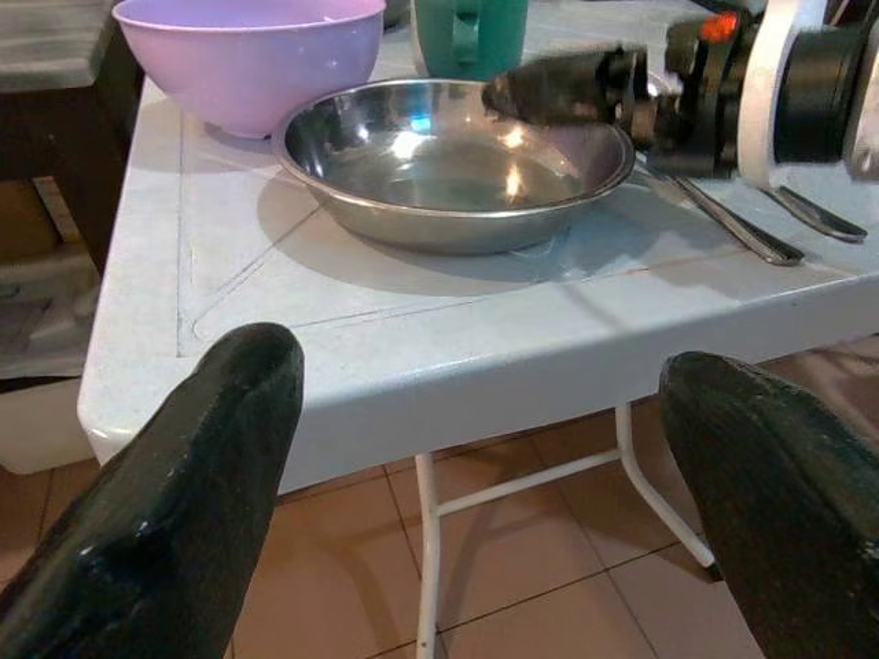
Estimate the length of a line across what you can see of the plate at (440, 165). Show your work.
Real size ~ 14.4 cm
Endpoints: (277, 154), (625, 179)
Size in the image = sqrt((625 - 277)**2 + (179 - 154)**2) = 349 px
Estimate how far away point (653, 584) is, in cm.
85.2
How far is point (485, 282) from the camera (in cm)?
21.9
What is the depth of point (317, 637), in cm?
78.4
